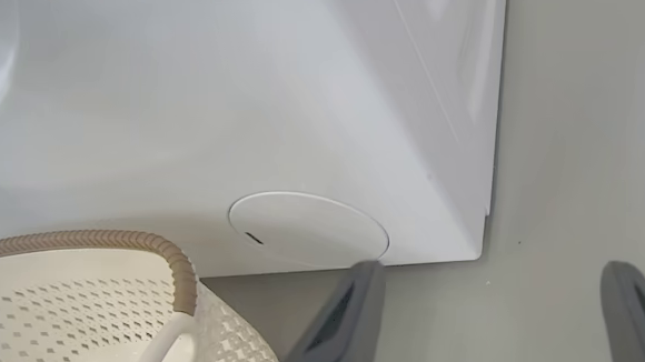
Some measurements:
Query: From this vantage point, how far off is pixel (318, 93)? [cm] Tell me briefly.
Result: 26.2 cm, roughly.
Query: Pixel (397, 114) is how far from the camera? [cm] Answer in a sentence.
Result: It's about 26.7 cm away.
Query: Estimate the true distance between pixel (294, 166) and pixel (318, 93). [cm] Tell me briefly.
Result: 6.7 cm or so.
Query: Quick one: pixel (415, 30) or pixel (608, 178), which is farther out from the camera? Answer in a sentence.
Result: Pixel (608, 178) is the farther one.
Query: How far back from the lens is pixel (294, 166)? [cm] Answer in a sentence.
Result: It's roughly 31.9 cm from the lens.
